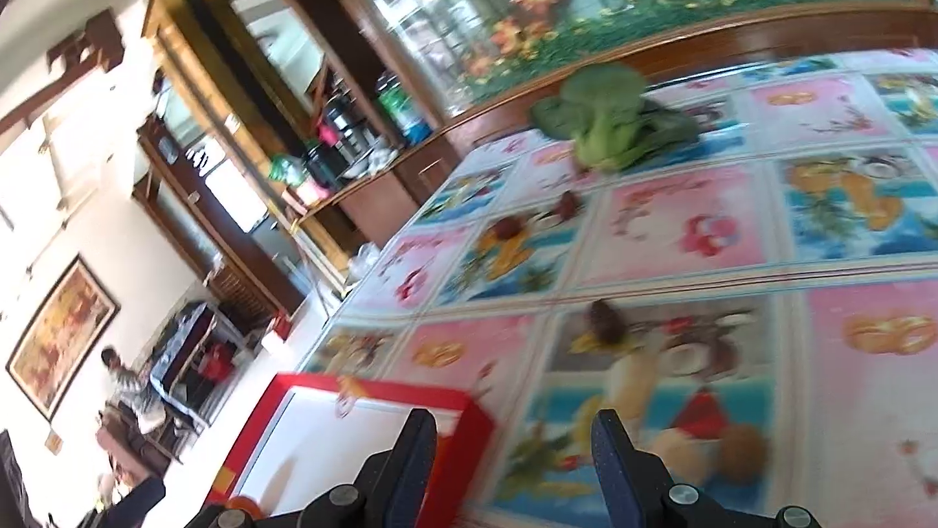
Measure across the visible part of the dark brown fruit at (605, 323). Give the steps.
Actual size: about 2.5 cm
Edge pixels: (589, 307), (622, 340)
Apparent size = sqrt((622 - 589)^2 + (340 - 307)^2) = 47 px
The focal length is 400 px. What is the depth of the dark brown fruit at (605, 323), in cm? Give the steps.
Depth = focal length * actual size / apparent size = 400 * 2.5 / 47 = 21.3 cm
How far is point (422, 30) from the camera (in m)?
1.135
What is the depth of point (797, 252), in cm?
18.1
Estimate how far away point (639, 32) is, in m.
0.919
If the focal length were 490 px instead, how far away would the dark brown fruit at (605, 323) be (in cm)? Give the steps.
Depth = focal length * actual size / apparent size = 490 * 2.5 / 47 = 26.1 cm
